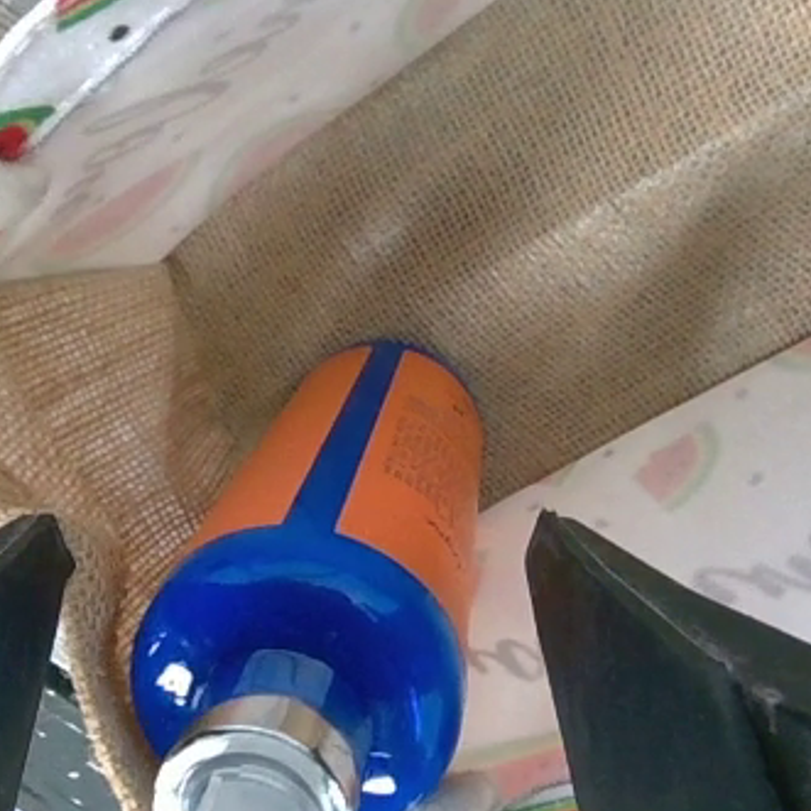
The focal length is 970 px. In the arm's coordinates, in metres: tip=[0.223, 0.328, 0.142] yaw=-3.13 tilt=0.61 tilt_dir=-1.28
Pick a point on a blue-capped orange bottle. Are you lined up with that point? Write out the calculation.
Blue-capped orange bottle: at (297, 657)
Where the gripper would land if it went straight down: (314, 498)
Gap right in the picture ≈ 0.002 m
Gap up in the picture ≈ -0.017 m
Picture right, in the arm's axes = (cos(yaw), sin(yaw)) = (cos(-3.13), sin(-3.13)) = (-1.000, -0.012)
Picture up, in the arm's axes = (-sin(yaw), cos(yaw)) = (0.012, -1.000)
Move = gap right × picture right + gap up × picture up = 0.002 × (-1.000, -0.012) + (-0.017) × (0.012, -1.000) = (-0.002, 0.017) m
Target = tip + move = (0.223, 0.328) + (-0.002, 0.017) = (0.221, 0.345) m
Distance to move = √((-0.002)² + 0.017²) = 0.017 m
Lined up (within 0.02 m)? 0.017 < 0.02, so yes
